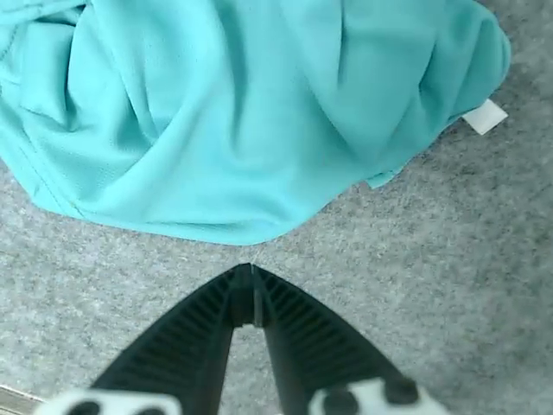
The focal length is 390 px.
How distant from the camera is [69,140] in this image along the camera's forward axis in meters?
0.167

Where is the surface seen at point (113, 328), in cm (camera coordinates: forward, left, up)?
(22.4, 9.2, -6.8)

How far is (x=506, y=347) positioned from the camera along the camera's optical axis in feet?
0.763

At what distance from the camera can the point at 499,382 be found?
0.242m

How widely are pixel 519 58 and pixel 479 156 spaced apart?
4.5 centimetres

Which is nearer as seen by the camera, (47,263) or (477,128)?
(477,128)

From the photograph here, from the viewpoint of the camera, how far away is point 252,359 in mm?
233

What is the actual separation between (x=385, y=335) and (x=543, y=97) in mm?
146

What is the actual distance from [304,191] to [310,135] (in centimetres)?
2.6

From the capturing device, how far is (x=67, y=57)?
0.161m

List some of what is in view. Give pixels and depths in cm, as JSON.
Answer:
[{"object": "crumpled teal shirt", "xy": [243, 113], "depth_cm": 16.1}]

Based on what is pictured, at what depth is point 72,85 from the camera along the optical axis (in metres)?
0.163

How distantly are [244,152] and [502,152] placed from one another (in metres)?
0.125

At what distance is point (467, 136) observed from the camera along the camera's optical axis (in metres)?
0.185

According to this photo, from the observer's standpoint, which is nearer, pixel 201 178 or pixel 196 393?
pixel 196 393

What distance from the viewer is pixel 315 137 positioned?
0.161 meters

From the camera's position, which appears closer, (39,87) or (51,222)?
(39,87)

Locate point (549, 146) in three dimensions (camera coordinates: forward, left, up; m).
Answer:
(0.188, -0.132, 0.030)
